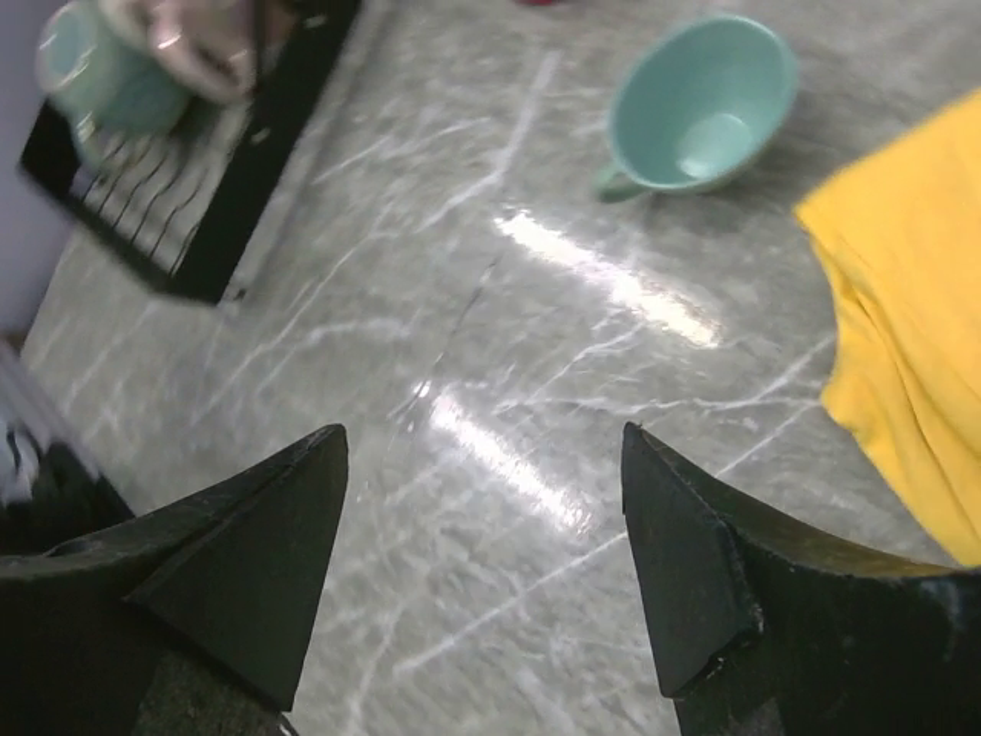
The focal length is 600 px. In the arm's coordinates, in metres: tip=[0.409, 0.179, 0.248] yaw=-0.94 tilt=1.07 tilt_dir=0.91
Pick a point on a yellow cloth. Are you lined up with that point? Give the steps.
Yellow cloth: pixel (894, 223)
Where the gripper would land if lowered straight down: (676, 440)
Error right in the picture ≈ 0.114 m
Error up in the picture ≈ 0.104 m
Picture right, in the arm's axes = (cos(yaw), sin(yaw)) = (cos(-0.94), sin(-0.94)) = (0.590, -0.808)
Picture up, in the arm's axes = (-sin(yaw), cos(yaw)) = (0.808, 0.590)
Move = error right × picture right + error up × picture up = 0.114 × (0.590, -0.808) + 0.104 × (0.808, 0.590) = (0.151, -0.031) m
New position = tip + move = (0.409, 0.179) + (0.151, -0.031) = (0.560, 0.148) m
Distance to move = √(0.151² + (-0.031)²) = 0.154 m
Lined up (within 0.02 m)? 0.154 ≥ 0.02, so no
